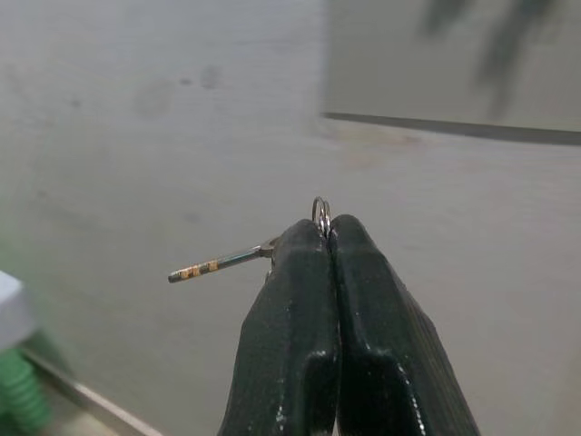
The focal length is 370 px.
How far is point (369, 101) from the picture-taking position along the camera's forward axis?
33.3 cm

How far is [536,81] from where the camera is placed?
26.5 centimetres

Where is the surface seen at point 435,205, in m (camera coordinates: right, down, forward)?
(0.133, -0.008, 0.338)

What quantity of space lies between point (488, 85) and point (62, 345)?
1.056m

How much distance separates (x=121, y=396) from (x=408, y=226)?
83.5cm

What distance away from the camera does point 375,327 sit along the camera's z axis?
6.0 cm

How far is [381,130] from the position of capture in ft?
1.106

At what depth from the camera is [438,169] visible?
0.325 meters

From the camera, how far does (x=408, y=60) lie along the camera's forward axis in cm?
30.3

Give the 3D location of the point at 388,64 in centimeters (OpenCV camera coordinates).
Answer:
(8.4, -12.8, 31.2)

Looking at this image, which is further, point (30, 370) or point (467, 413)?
point (30, 370)

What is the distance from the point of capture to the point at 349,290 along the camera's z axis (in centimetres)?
6.7

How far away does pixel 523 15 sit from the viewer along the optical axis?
25.6 centimetres

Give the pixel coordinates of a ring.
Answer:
[221,262]

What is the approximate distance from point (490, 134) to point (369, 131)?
10.1 cm

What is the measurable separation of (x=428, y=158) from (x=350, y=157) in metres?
0.074

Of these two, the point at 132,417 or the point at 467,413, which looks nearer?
the point at 467,413

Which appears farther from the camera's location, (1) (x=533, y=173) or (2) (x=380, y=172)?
(2) (x=380, y=172)
